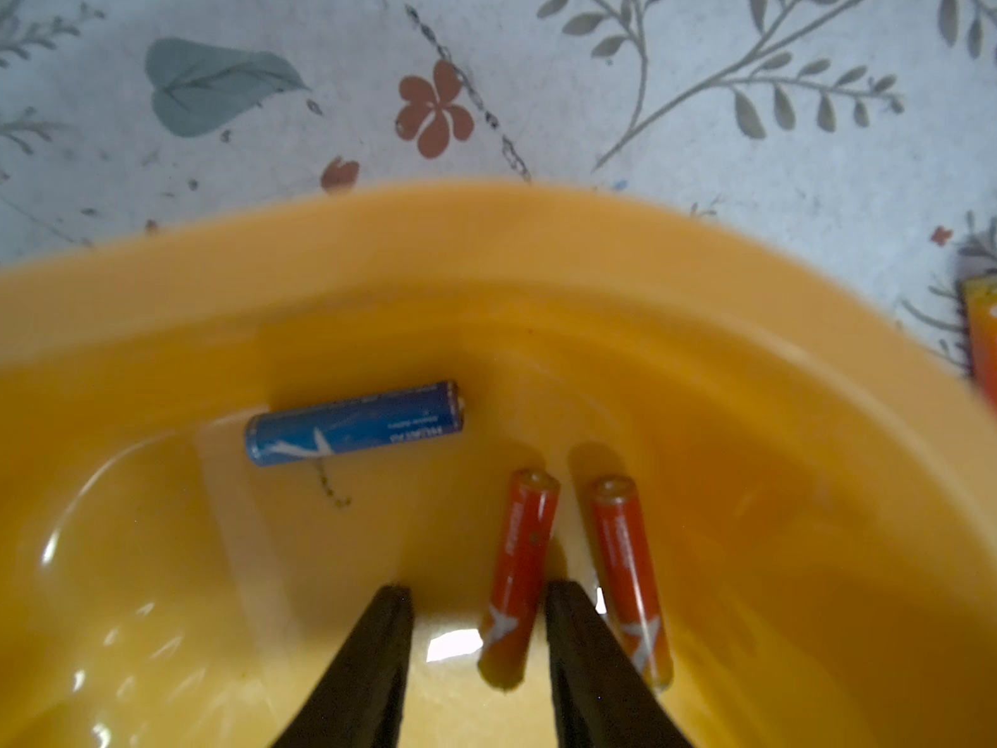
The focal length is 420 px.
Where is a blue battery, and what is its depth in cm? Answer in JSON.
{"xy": [407, 414], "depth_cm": 8.1}
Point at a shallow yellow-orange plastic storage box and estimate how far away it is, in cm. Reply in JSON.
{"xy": [146, 583], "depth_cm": 9.1}
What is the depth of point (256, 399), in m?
0.088
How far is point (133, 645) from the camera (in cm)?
9.3
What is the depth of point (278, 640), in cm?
9.2
